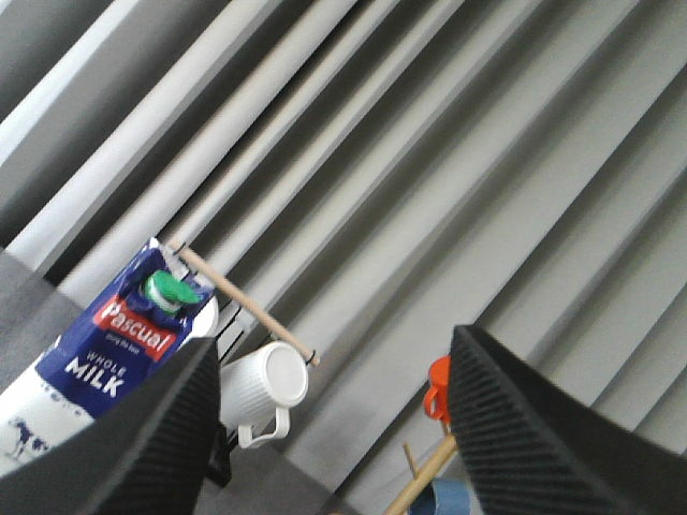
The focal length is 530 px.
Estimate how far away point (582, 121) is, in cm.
92.8
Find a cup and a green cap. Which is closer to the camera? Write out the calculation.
Cup: at (263, 383), depth ≈ 59.5 cm
Green cap: at (165, 290), depth ≈ 34.4 cm
Depths: 34.4 < 59.5
Closer: green cap
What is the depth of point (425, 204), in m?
0.893
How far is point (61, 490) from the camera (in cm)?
6.4
